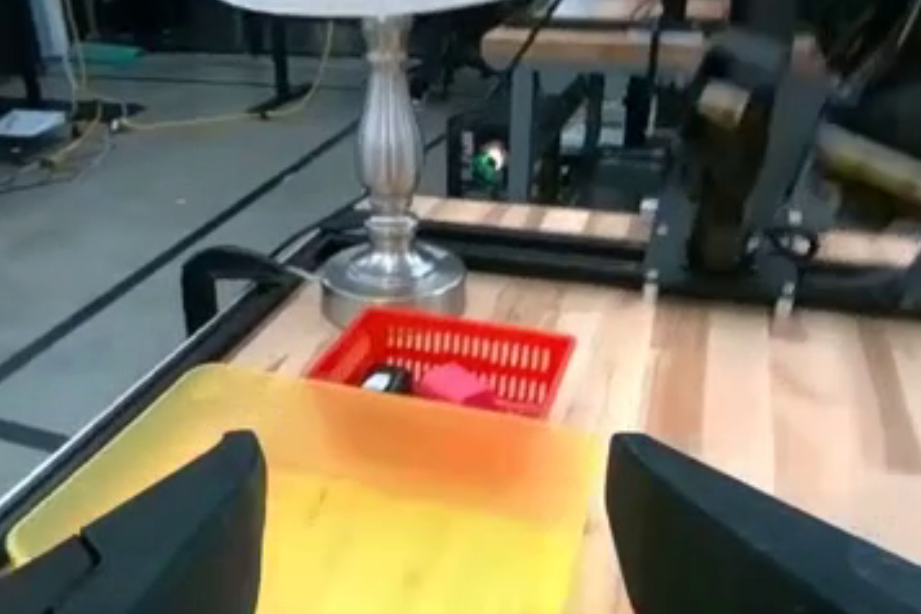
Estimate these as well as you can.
Prompt: Distance the end effector must still advance to draw even with the yellow bin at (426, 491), in m?
Response: Roughly 0.344 m.

